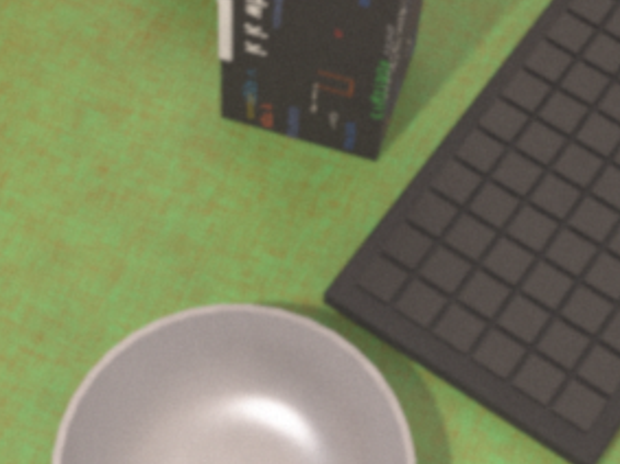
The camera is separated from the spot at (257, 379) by 68.7cm.
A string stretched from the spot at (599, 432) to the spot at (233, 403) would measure 14.7cm.
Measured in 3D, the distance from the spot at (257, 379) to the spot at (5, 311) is 11.3cm.
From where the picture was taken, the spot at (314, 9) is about 66.1cm away.
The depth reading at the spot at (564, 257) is 71.4cm.
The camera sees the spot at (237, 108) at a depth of 74.5cm.
